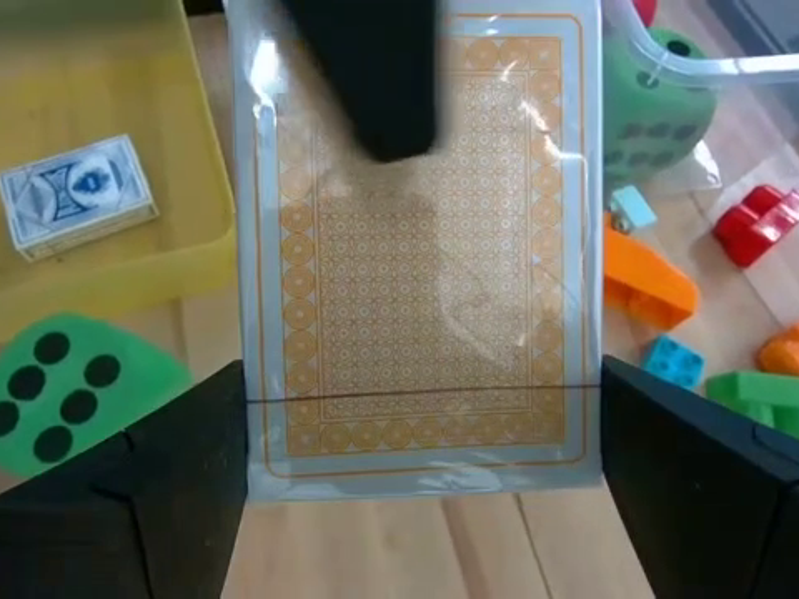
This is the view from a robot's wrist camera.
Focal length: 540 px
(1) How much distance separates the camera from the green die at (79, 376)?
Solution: Roughly 25.7 centimeters.
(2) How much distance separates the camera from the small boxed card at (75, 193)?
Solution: Roughly 36.8 centimeters.
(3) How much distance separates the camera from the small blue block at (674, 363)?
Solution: Roughly 34.4 centimeters.
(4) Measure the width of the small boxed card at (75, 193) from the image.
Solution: Close to 9.1 centimeters.
